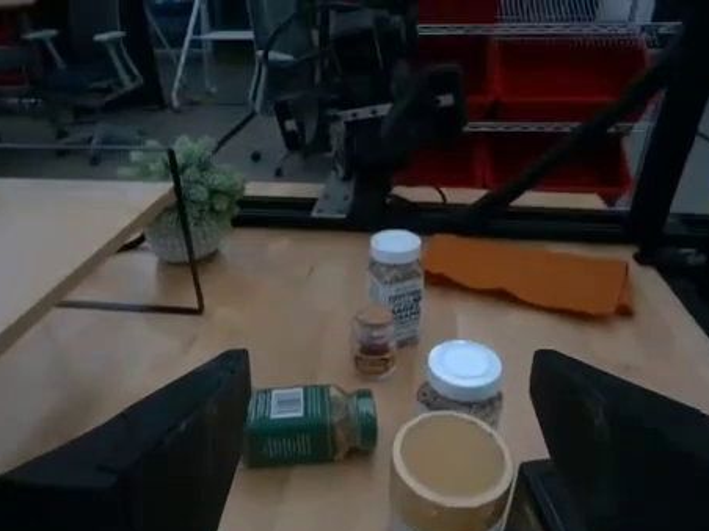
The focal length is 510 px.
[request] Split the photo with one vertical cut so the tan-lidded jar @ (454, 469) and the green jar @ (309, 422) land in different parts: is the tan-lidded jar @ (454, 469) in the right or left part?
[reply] Right
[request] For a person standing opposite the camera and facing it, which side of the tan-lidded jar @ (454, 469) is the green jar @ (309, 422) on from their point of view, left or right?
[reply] Right
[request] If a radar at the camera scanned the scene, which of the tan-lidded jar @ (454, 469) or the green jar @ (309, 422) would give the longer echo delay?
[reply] The green jar
